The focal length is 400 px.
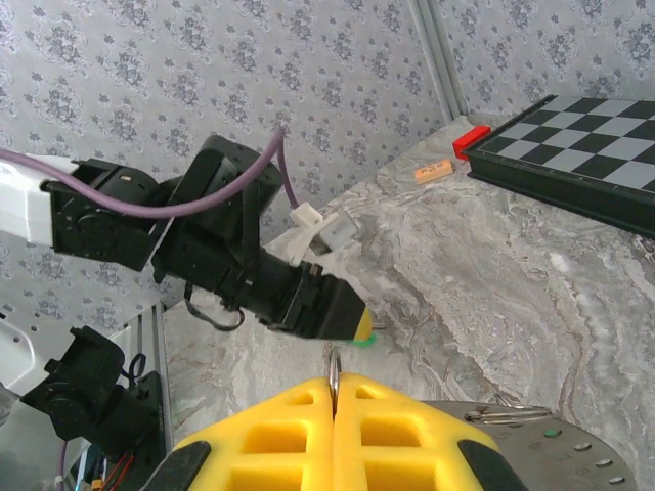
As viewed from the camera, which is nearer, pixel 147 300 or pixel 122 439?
pixel 122 439

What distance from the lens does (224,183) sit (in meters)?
0.296

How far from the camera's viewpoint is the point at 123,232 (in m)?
0.289

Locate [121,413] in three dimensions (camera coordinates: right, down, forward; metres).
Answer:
(-0.231, 0.187, 0.440)

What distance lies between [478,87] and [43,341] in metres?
0.817

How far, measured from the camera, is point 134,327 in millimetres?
713

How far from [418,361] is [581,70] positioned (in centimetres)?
51.0

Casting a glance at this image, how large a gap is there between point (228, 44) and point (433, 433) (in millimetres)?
725

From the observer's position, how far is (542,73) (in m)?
0.645

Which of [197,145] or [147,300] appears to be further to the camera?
[147,300]

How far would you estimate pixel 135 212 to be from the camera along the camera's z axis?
10.89 inches

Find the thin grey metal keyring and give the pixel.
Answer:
(334, 362)

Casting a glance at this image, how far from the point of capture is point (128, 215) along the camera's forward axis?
0.914 ft

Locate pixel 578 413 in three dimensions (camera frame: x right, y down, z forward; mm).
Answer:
(185, 124, 293)

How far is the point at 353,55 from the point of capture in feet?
2.473

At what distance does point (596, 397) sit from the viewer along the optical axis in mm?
296

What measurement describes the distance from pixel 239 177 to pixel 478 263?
30.4 centimetres

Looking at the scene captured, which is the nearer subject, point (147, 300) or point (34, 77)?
point (34, 77)
